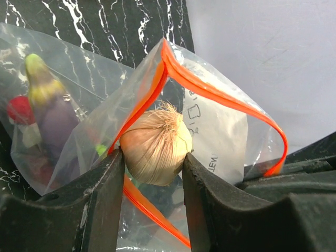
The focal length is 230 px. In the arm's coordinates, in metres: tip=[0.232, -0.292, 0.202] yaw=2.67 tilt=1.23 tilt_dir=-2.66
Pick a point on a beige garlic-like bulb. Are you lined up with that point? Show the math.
Beige garlic-like bulb: pixel (155, 149)
Where the gripper would land, going straight down: (13, 145)
Offset right in the image ~ -0.020 m (measured parallel to the ground, though from here the point appears right of the landing spot)
Offset up in the image ~ 0.007 m
Image right, in the arm's axes = (cos(yaw), sin(yaw)) = (cos(2.67), sin(2.67)) = (-0.891, 0.454)
Image up, in the arm's axes = (-sin(yaw), cos(yaw)) = (-0.454, -0.891)
Move = offset right * image right + offset up * image up = -0.020 * (-0.891, 0.454) + 0.007 * (-0.454, -0.891) = (0.015, -0.015) m
Goal = tip + move = (0.232, -0.292) + (0.015, -0.015) = (0.247, -0.307) m
Length of the move = sqrt(0.015**2 + (-0.015)**2) = 0.021 m
Lined up (within 0.02 m)? 0.021 >= 0.02, so no
